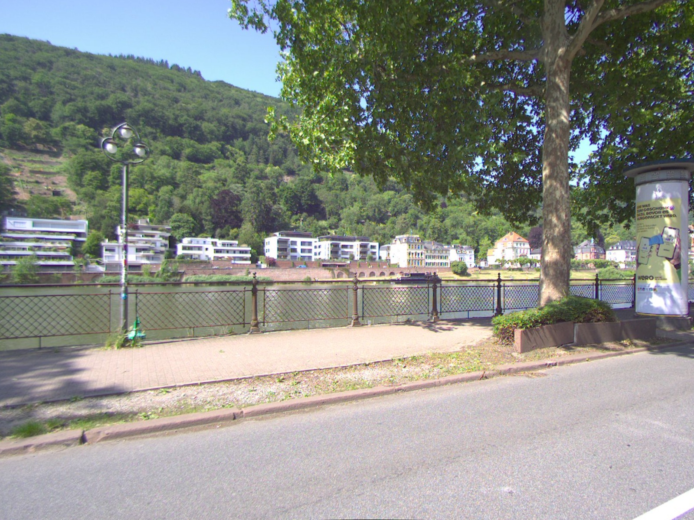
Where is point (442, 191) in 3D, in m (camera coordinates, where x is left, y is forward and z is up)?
(-3.91, 17.26, 2.71)

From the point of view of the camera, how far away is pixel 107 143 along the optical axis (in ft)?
26.2

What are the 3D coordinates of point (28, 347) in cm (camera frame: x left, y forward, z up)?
(539, 762, -144)

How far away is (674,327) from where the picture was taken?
33.9 ft

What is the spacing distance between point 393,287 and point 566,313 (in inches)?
171

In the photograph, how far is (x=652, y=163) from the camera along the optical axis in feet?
36.1

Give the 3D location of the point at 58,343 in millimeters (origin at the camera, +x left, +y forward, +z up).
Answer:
(5112, 7935, -1437)

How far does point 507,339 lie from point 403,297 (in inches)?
149

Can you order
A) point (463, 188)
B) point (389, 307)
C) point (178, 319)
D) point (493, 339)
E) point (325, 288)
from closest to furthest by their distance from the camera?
point (493, 339) < point (178, 319) < point (325, 288) < point (389, 307) < point (463, 188)

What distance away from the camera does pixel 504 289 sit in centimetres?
1314

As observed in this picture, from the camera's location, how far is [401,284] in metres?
11.3

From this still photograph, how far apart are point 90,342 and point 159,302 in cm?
130

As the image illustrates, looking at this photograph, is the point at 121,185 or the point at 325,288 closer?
the point at 121,185

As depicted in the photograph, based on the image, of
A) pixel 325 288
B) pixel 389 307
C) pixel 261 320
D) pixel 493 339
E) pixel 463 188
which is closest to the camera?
pixel 493 339

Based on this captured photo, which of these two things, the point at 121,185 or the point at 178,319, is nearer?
the point at 121,185

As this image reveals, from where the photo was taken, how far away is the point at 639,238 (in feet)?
36.7

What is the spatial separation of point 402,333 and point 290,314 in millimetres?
2628

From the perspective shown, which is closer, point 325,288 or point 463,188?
point 325,288

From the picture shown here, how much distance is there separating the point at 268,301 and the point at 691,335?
9810 millimetres

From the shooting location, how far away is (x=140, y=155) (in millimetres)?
8071

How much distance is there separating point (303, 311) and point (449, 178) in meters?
4.40

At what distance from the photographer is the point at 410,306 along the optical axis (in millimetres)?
11348

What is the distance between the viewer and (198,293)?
9.01 metres
